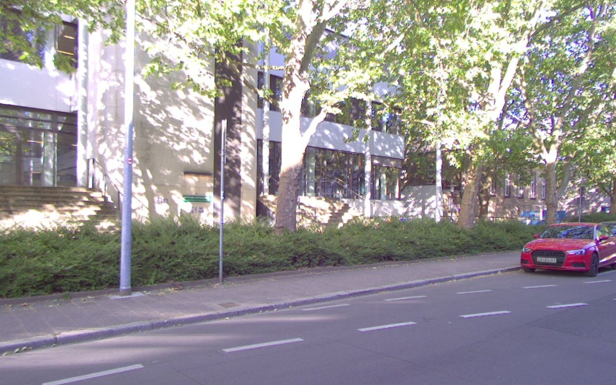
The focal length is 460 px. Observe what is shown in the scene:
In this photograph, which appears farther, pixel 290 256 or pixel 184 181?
pixel 184 181

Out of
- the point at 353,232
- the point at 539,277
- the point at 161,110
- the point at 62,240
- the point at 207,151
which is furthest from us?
the point at 207,151

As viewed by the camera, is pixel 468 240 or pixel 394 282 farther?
pixel 468 240

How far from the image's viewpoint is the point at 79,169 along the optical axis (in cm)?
1582

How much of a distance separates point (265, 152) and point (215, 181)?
12.4 feet

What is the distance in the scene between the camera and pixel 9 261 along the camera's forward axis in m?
7.35

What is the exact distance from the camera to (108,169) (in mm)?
16227

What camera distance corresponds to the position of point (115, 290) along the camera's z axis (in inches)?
307

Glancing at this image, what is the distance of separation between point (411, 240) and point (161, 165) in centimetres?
938

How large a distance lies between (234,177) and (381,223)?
6900 mm

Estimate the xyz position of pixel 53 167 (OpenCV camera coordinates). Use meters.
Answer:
(-10.82, -1.01, 18.91)

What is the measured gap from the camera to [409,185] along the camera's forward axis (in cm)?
4270

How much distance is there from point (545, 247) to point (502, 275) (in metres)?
1.58

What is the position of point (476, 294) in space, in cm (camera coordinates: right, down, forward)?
(327, 192, 902)

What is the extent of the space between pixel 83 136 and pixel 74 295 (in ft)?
33.3

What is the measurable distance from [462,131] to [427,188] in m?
27.3

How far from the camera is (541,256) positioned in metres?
12.7

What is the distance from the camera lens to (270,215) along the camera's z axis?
1292 centimetres

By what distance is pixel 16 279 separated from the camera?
22.9 ft

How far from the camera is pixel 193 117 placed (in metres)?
17.8

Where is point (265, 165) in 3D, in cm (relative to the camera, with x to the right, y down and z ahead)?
(-201, -121, 2144)

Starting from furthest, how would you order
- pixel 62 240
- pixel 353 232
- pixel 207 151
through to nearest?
pixel 207 151
pixel 353 232
pixel 62 240

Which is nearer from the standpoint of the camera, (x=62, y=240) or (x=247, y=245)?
(x=62, y=240)
